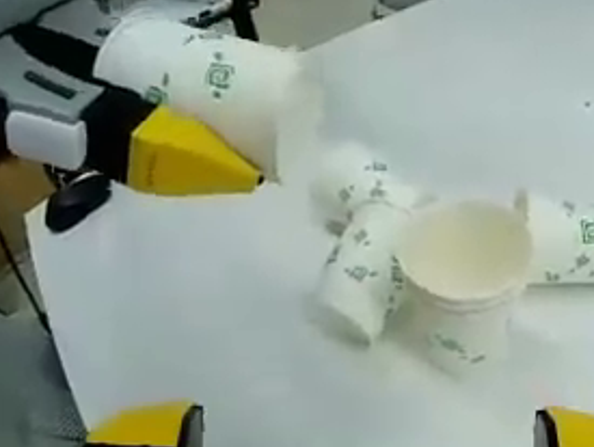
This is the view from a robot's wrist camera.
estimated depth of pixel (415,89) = 57.9cm
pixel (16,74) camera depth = 14.6cm
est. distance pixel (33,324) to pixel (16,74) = 32.5cm
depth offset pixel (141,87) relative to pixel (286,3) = -371.2cm
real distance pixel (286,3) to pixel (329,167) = 403.5cm
